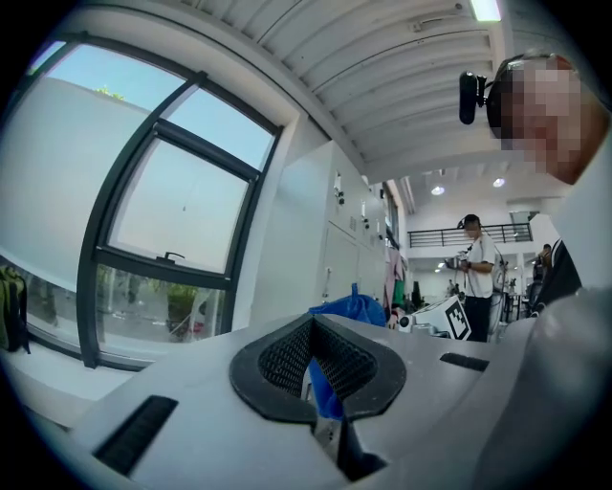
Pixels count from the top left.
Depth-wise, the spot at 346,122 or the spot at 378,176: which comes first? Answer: The spot at 346,122
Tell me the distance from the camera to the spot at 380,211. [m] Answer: 1.071 meters
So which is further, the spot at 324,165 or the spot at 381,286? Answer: The spot at 381,286
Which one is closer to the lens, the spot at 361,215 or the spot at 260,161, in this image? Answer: The spot at 361,215
